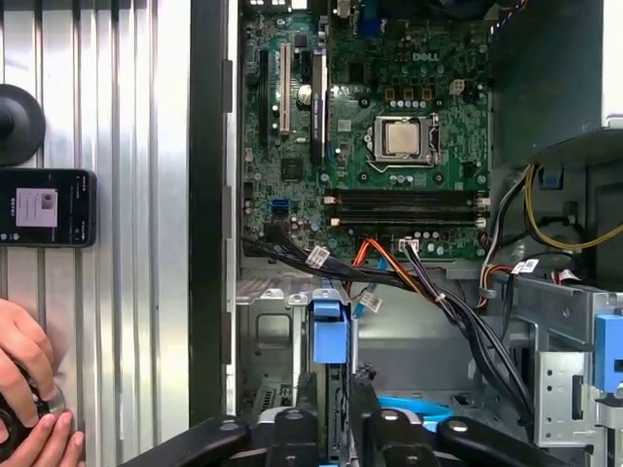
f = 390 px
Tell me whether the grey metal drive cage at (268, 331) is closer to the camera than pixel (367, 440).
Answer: No.
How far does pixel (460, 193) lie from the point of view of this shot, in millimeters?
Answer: 377
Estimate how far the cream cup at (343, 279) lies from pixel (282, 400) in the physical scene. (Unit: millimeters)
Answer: Can't see any cream cup.
